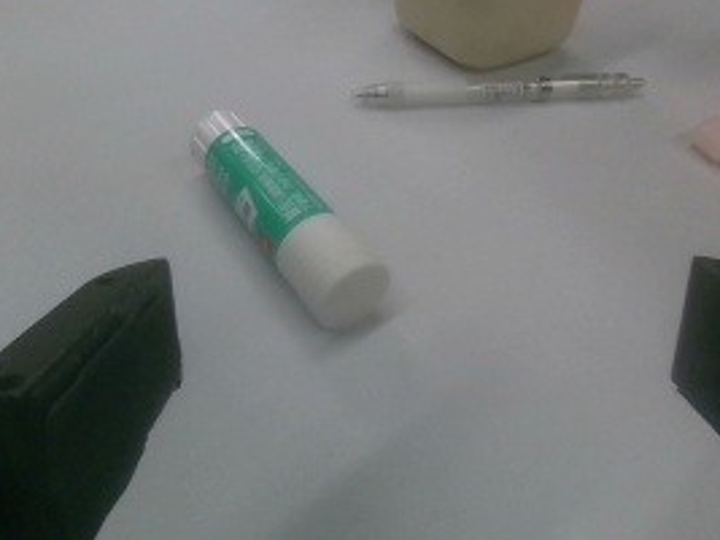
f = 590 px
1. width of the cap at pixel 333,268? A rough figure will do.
about 1 in
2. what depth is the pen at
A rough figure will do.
about 11 in
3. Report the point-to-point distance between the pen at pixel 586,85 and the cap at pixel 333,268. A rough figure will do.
about 7 in
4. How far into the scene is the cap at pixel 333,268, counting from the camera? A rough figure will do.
about 7 in
